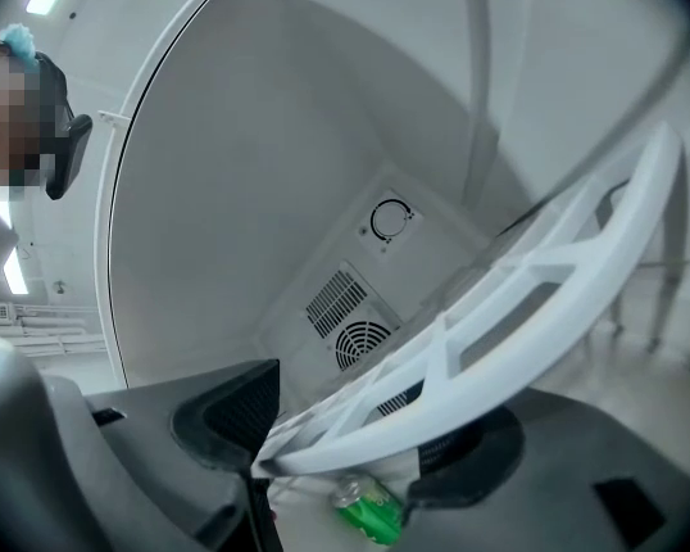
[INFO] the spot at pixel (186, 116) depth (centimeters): 6.4
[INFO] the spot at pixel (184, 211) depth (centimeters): 10.1
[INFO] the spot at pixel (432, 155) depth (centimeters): 10.6
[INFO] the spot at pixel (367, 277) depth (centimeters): 21.3
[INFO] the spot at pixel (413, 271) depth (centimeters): 18.9
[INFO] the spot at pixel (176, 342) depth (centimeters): 17.6
